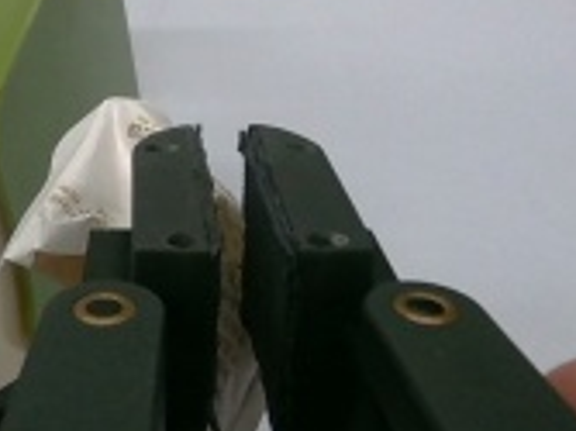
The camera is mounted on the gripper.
Question: What depth would a depth sensor at the camera report for the point at (274, 98)? (Unit: cm)
Answer: approx. 35.6 cm

Question: Could you figure out which of the point at (463, 260) and the point at (277, 246) is farther away?
Answer: the point at (463, 260)

Question: Between the point at (46, 1) and the point at (425, 260), what's closest to the camera?
Answer: the point at (46, 1)

Question: The point at (167, 156) and the point at (505, 315): how much farther off is the second one? (Unit: cm)
Answer: approx. 18.4 cm

